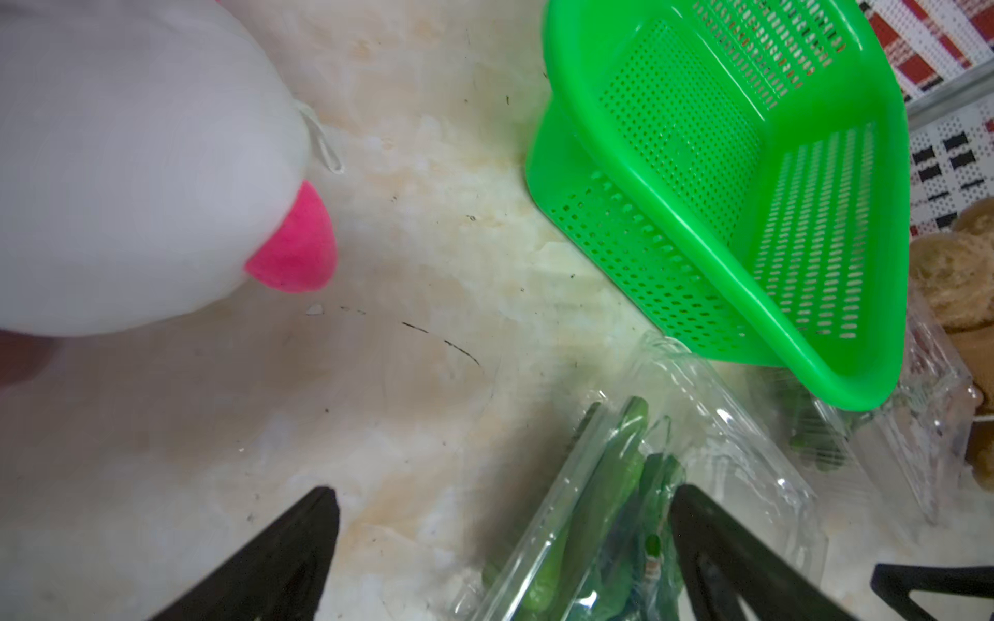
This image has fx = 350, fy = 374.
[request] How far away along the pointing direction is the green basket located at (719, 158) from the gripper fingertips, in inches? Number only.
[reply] 11.6
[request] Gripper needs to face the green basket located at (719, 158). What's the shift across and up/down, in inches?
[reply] 8.3 right and 2.2 up
